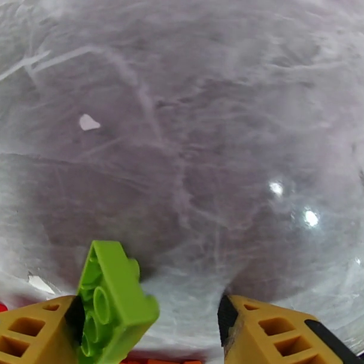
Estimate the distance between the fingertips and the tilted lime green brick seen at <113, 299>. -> Measured from the fingertips, the tilted lime green brick seen at <113, 299> is 3 cm away.
